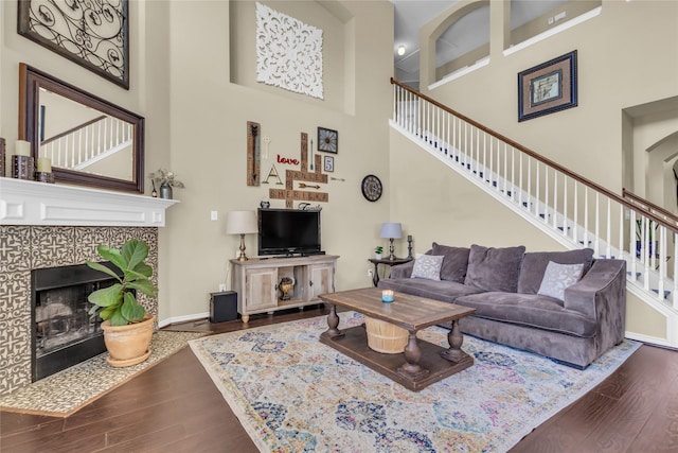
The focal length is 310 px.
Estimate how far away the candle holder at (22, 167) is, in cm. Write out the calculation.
Endpoints: (22, 155), (22, 179)
Physical size ≈ 16.5 cm
Size in pixels = 179 - 155 = 24 px
Depth = focal length * physical size / size in pixels = 310 * 16.5 / 24 = 213.1 cm
